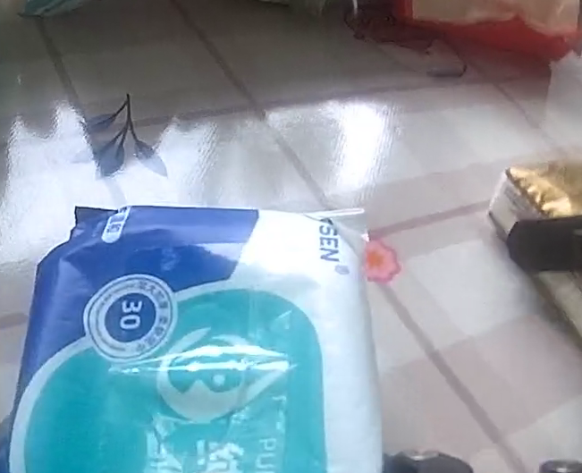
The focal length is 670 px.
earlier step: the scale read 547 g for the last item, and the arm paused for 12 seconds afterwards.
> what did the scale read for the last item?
the scale read 547 g.
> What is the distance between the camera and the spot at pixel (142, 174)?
9.7 inches.
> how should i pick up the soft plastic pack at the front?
grip it gently around its sides so you don't squash or tear the wrapper.
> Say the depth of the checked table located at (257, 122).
11.1 inches.
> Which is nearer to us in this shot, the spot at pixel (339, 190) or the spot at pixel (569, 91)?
The spot at pixel (339, 190).
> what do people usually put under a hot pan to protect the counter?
a trivet or heat mat
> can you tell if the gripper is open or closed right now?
no, not enough of the gripper is in view to tell.
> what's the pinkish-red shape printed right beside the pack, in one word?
flower
